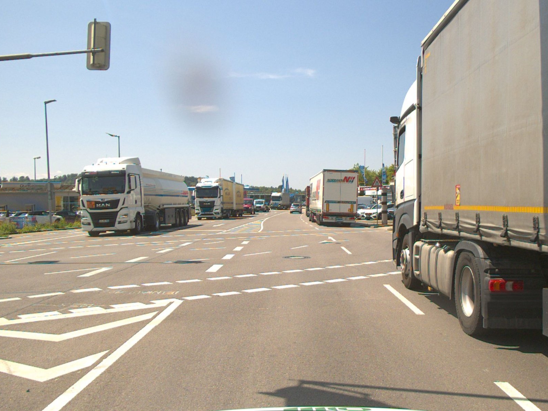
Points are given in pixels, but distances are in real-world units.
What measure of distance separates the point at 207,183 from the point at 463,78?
1945 inches

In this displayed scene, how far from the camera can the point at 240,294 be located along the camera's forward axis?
9295 mm

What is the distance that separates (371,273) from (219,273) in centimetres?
339

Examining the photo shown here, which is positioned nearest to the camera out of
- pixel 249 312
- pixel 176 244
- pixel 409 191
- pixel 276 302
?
pixel 249 312

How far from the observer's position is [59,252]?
1838 cm

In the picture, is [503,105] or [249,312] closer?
[503,105]

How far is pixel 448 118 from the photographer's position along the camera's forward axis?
7.48m

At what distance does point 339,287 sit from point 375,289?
2.28ft

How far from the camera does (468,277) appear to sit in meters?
6.83

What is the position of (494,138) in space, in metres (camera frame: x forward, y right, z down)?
(5.73, 2.33, -0.67)

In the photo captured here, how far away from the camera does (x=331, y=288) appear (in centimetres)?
1006

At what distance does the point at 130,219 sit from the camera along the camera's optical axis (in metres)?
27.8

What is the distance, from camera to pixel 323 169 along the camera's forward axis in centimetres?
3858

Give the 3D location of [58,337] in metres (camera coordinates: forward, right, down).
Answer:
(6.40, -2.44, 1.43)

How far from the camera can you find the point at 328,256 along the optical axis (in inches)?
631

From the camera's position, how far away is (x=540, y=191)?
466 cm

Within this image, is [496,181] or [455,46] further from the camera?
[455,46]

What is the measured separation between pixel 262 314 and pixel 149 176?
1022 inches

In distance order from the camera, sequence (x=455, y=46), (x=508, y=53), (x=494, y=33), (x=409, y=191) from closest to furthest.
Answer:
(x=508, y=53), (x=494, y=33), (x=455, y=46), (x=409, y=191)

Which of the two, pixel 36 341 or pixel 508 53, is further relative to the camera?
pixel 36 341

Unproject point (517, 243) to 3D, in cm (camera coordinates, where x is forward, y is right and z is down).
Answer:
(520, 233, 35)

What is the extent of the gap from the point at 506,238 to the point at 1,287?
898 centimetres

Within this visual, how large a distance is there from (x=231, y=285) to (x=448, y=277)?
14.2 feet
